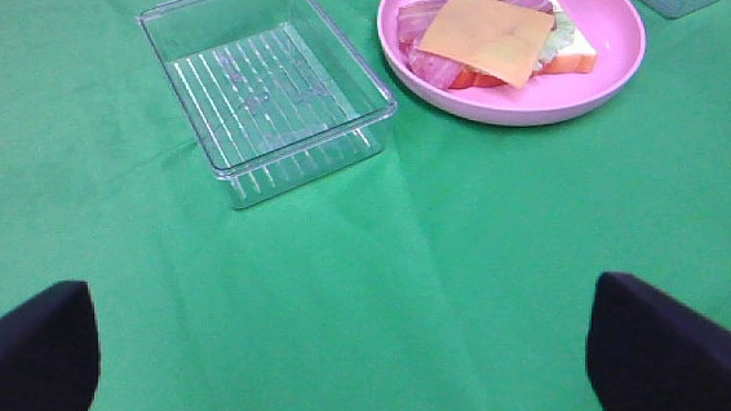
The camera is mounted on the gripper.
How wide do my fingers need to spread to hold the cheese seen at (x=488, y=34)? (in mm) 86 mm
Length of the straight line joining the cheese seen at (x=488, y=34) and the plate seen at (x=597, y=7)? (in mm) 112 mm
